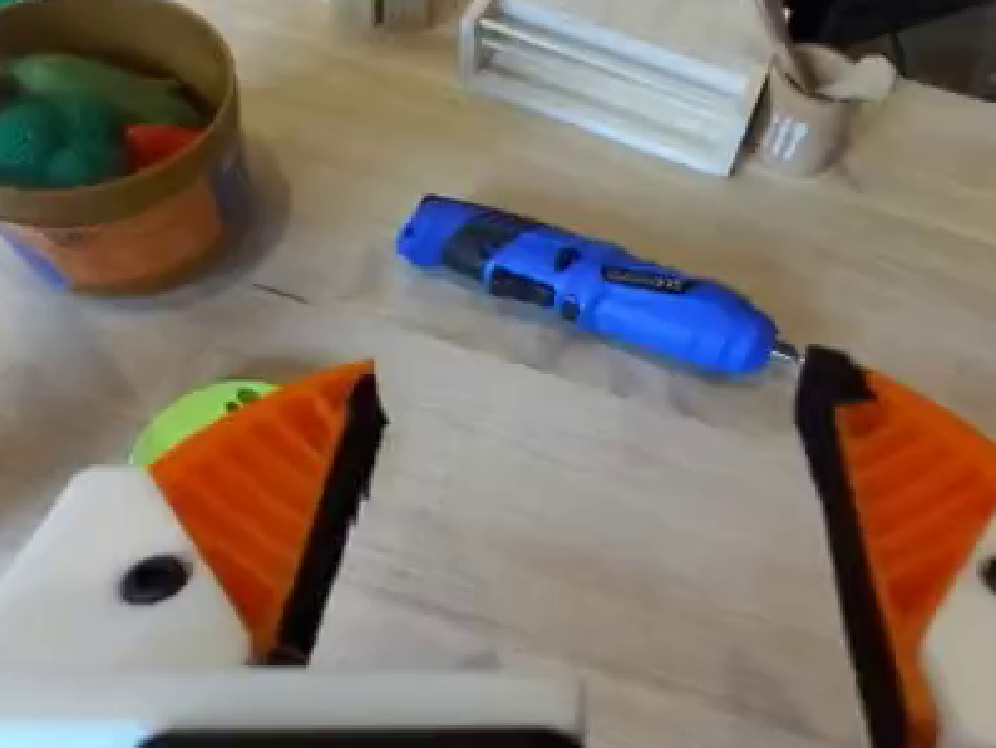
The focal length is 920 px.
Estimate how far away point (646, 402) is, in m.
0.489
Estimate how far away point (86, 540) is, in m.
0.122
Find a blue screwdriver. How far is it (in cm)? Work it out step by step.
Pixel: (593, 287)
Edges: (583, 333), (616, 243)
Size in the image = √((616 - 583)² + (333 - 243)²) = 96 px
Physical size ≈ 5.0 cm
Depth = focal length · physical size / size in the image = 920 · 5.0 / 96 = 47.9 cm
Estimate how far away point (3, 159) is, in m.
0.412
